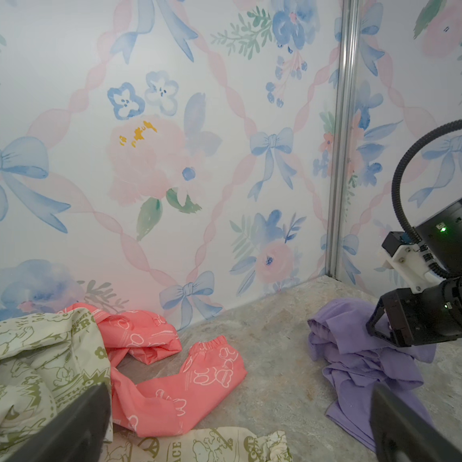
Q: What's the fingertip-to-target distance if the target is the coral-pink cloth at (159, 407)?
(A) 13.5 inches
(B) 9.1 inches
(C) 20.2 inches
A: A
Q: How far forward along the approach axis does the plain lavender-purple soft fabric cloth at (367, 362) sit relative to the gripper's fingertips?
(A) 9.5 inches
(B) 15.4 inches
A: A
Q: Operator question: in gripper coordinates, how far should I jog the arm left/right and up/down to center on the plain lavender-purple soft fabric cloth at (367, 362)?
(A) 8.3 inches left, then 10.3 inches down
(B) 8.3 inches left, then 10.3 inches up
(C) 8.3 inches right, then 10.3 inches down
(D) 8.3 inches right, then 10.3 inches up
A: C
